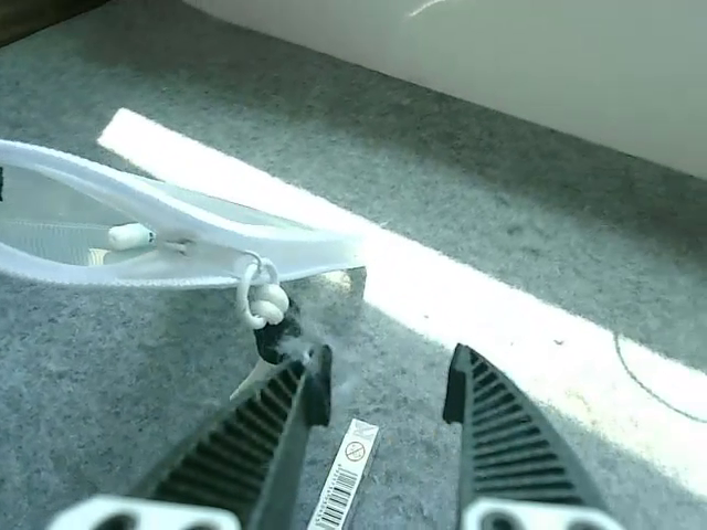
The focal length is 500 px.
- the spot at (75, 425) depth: 27.3 centimetres
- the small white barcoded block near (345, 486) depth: 25.2 centimetres
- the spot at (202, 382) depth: 28.9 centimetres
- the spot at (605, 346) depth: 30.4 centimetres
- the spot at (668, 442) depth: 26.5 centimetres
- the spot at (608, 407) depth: 27.8 centimetres
